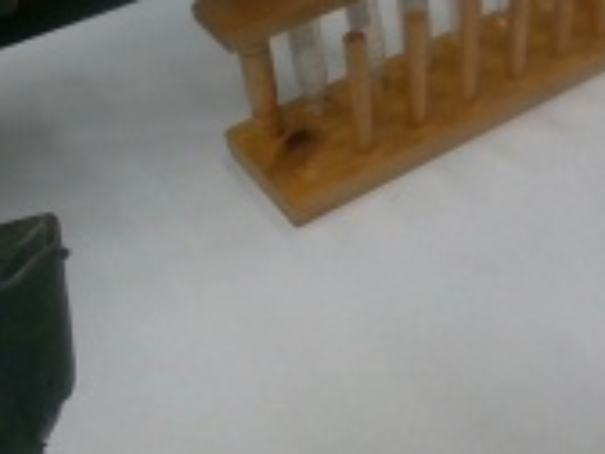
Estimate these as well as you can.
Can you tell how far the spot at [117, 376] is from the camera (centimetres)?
About 30.5 cm

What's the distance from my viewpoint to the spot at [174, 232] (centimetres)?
About 35.8 cm

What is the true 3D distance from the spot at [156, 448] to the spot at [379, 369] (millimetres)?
About 83 mm

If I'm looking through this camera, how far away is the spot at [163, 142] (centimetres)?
About 40.8 cm

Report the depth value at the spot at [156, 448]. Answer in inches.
About 11.0 in

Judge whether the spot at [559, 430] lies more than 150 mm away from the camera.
Yes

